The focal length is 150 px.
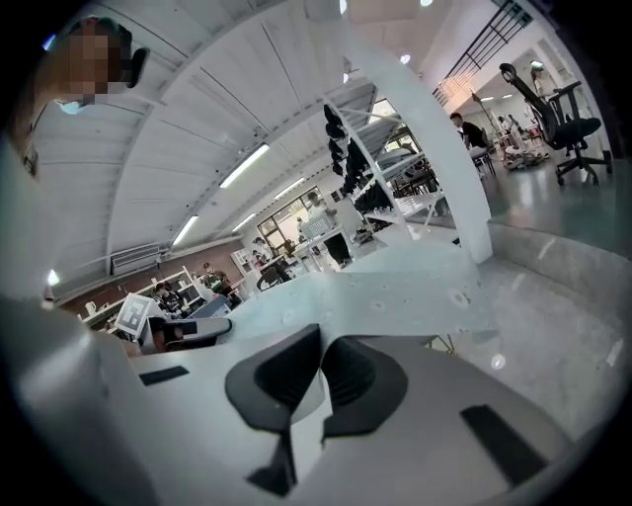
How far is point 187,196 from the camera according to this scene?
8.101 ft

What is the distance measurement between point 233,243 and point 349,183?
474.8 centimetres

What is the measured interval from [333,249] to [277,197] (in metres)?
3.057

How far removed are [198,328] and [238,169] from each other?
297.2 centimetres

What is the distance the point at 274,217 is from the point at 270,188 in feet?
3.309

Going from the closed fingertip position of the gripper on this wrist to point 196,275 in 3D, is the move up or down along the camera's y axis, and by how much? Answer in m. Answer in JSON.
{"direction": "down", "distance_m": 0.702}

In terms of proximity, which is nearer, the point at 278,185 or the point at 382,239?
the point at 382,239

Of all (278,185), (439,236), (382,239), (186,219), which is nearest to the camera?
(439,236)

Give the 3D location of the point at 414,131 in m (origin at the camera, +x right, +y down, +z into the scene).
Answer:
(0.747, -0.950, 0.885)

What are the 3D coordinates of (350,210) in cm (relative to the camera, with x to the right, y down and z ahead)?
(113.2, -152.7, 548.6)

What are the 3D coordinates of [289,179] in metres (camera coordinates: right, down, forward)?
(-0.961, -2.294, 4.451)

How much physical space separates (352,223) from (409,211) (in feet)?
14.713

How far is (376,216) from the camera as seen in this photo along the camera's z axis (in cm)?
202.5

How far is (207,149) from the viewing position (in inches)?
72.31

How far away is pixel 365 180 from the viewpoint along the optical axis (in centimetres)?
226.0

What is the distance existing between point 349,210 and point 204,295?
5647 mm

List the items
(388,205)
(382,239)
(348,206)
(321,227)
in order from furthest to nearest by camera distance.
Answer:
(348,206) → (382,239) → (321,227) → (388,205)

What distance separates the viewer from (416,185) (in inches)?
95.98

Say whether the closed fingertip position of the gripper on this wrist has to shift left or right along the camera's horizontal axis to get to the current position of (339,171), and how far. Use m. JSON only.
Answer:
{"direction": "right", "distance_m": 0.373}

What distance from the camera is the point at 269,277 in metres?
2.948

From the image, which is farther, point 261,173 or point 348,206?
point 348,206

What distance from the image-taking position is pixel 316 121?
2.660m

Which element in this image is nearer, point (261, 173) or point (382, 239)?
point (382, 239)

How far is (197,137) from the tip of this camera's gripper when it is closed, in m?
2.831

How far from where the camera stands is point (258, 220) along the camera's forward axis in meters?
4.998

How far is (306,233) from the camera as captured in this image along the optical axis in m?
2.206

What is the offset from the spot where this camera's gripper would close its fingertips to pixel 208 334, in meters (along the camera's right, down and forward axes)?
(-0.137, 0.055, 0.047)
